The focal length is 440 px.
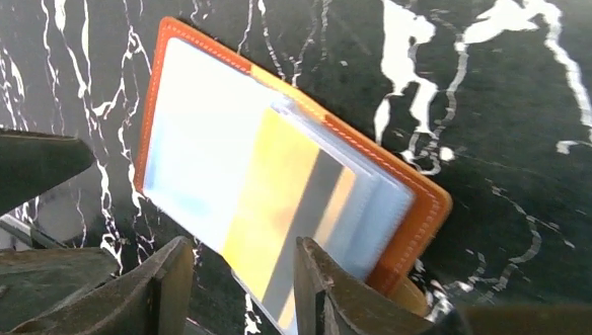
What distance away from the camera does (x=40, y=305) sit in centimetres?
14.3

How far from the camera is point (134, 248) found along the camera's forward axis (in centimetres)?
29.3

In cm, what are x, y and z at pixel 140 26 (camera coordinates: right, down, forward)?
(-8.3, -7.4, 23.1)

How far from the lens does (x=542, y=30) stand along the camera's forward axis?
136 millimetres

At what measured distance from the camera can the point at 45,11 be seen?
0.278m

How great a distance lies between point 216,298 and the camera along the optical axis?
0.841 feet

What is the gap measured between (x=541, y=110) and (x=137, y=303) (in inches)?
5.09

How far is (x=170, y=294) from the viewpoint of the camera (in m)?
0.108

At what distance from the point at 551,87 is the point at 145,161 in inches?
7.73

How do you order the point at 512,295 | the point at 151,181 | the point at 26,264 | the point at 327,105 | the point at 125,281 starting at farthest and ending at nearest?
the point at 151,181
the point at 327,105
the point at 512,295
the point at 26,264
the point at 125,281

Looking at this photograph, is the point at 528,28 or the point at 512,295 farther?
the point at 512,295

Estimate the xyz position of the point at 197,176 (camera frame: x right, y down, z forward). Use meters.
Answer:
(-0.051, 0.005, 0.221)

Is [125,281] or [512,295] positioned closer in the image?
[125,281]

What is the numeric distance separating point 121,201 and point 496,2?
24.2cm

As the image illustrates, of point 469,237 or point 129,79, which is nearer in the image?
point 469,237

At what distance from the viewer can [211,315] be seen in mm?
264

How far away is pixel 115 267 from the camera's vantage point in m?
0.154

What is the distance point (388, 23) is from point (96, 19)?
17.6 cm

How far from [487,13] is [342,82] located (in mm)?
55

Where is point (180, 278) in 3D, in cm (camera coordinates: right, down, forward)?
(-3.4, 3.3, 12.4)

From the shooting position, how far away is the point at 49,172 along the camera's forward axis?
19.9 centimetres

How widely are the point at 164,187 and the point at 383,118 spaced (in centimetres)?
13.0

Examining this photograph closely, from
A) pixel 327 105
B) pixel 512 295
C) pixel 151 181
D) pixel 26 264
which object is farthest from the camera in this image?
pixel 151 181
